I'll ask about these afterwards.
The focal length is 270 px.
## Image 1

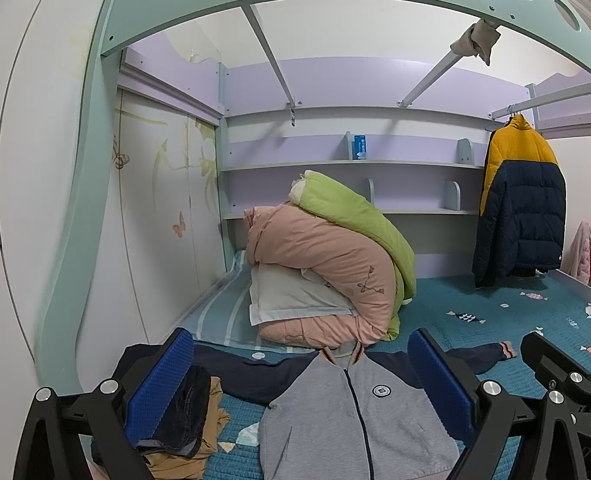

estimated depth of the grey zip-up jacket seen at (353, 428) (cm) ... 48
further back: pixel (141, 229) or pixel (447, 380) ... pixel (141, 229)
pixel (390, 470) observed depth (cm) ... 35
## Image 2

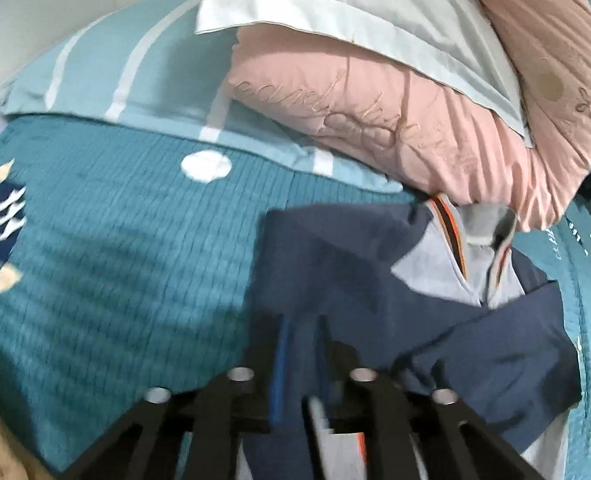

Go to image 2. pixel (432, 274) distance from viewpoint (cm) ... 20
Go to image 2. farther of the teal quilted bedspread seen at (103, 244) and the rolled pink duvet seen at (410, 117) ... rolled pink duvet
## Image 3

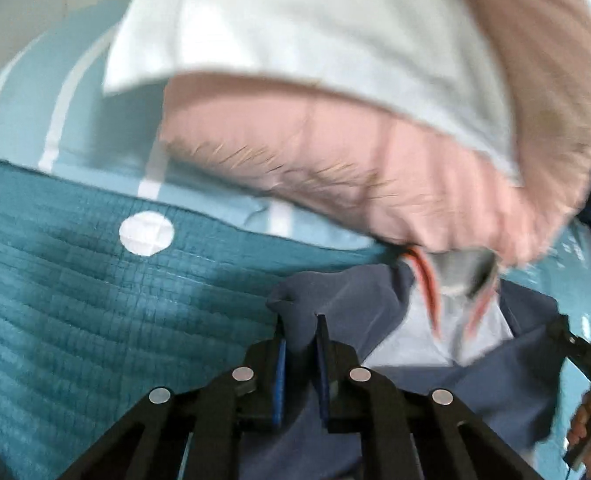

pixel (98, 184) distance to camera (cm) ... 16
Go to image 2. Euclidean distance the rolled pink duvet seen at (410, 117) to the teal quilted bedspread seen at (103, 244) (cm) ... 25
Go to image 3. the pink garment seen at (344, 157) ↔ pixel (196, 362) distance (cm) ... 15
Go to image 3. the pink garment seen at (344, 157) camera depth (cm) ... 14
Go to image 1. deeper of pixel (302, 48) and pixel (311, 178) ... pixel (302, 48)
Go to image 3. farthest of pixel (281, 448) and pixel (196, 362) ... pixel (196, 362)
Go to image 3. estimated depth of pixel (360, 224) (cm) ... 19
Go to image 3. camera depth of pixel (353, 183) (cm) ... 15
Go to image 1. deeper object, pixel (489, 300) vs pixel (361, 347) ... pixel (489, 300)
